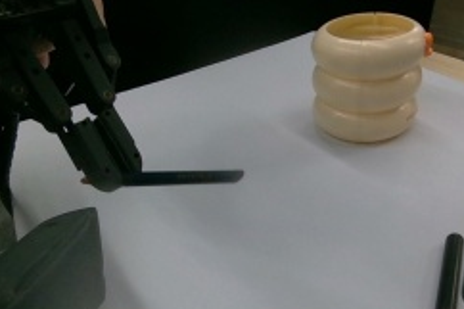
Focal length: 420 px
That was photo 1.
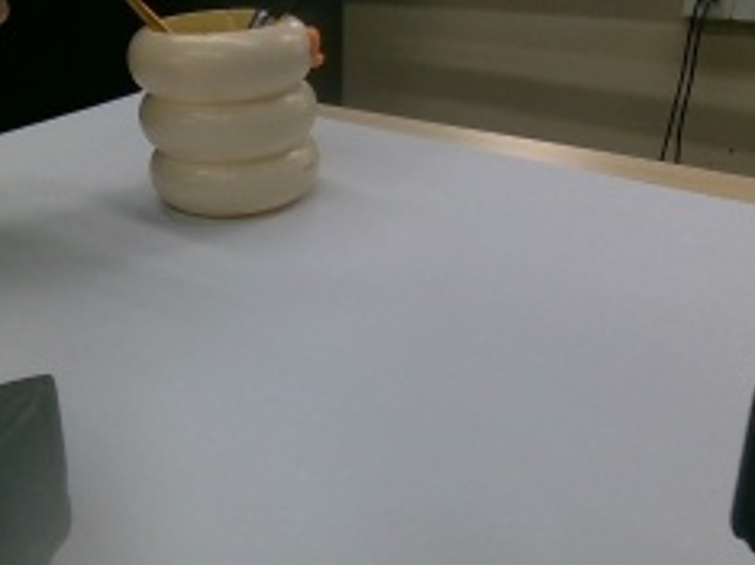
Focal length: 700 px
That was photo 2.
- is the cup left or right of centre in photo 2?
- Left.
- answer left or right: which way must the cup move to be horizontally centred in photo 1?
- Left.
